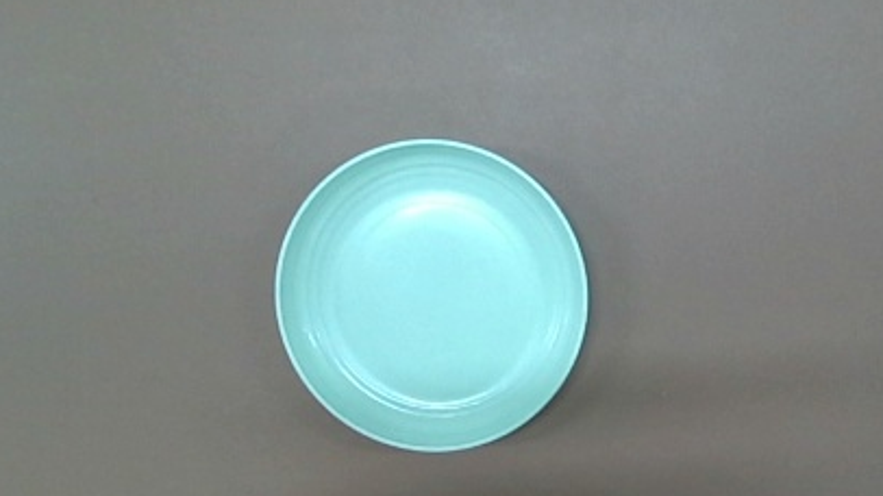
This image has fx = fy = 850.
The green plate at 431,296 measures 197 mm across.
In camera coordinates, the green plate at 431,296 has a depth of 547 mm.
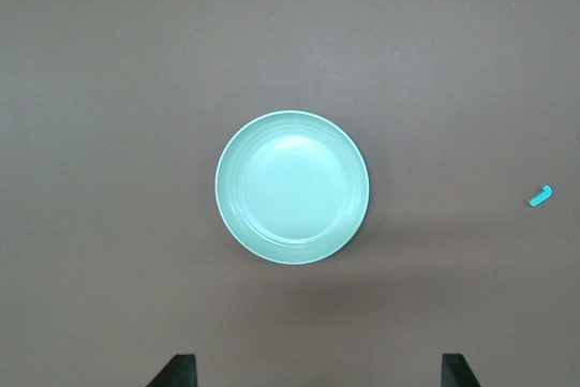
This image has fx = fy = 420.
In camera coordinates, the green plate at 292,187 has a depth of 547 mm.
